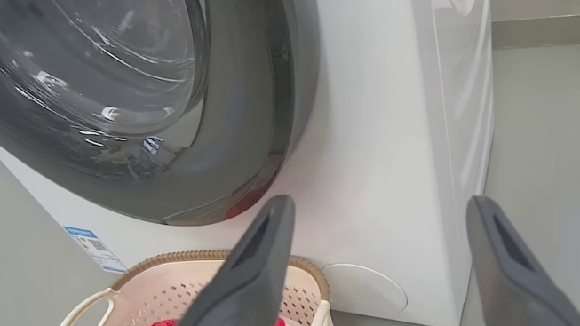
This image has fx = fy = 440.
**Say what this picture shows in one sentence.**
Two grey gripper fingers reach toward a white washing machine with its round door open, above a basket with something red inside.

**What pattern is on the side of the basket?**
Rows of small holes

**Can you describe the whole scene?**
A white front-loading washing machine fills much of the view, with its dark-rimmed round door swung open. Below it is a pale pink basket with a brown rim and something red in it, and a blue and white sticker is on the machine near the bottom left. The two grey fingers of a gripper come in from the bottom, and the floor and walls around are plain grey.

**Which has the lower depth value, the spot at column 433, row 218 or the spot at column 244, row 35?**
the spot at column 244, row 35

**Where along the depth axis is the spot at column 128, row 226, counting from the camera in cm? Round it.**
59 cm

**Now find how far the washing machine seen at column 411, row 112 is from the spot at column 433, row 218. Use cm. Round it.**
11 cm

